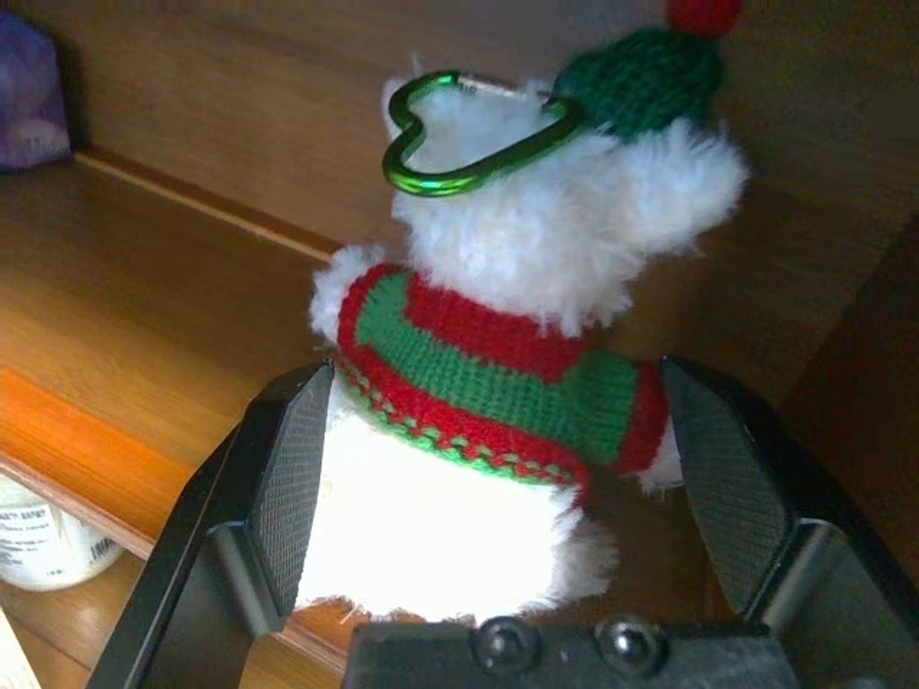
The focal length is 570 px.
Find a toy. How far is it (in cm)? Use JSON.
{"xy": [477, 402], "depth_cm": 13.2}
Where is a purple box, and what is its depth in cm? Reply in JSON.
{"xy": [33, 121], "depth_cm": 29.0}
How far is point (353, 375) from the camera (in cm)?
14.4
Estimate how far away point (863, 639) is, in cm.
6.5
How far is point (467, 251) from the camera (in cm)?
12.8
